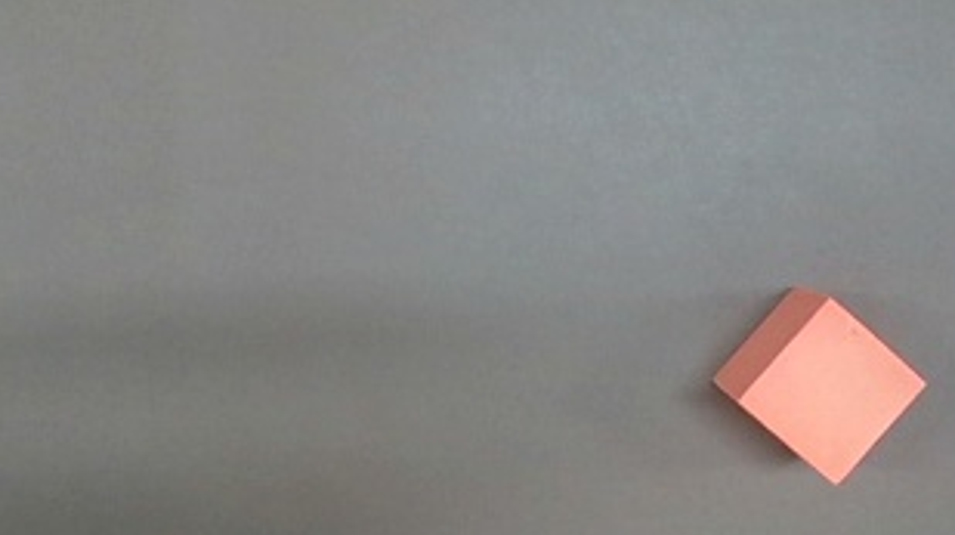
**The orange cube at [823, 388]: how wide? Tell me briefly.**
Somewhere near 79 mm.

